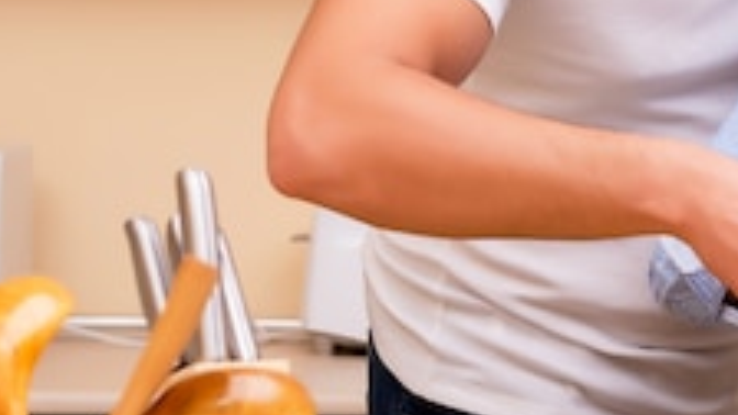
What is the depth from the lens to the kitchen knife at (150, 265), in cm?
144.4
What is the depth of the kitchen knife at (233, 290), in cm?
150.5
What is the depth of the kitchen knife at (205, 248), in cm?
141.5
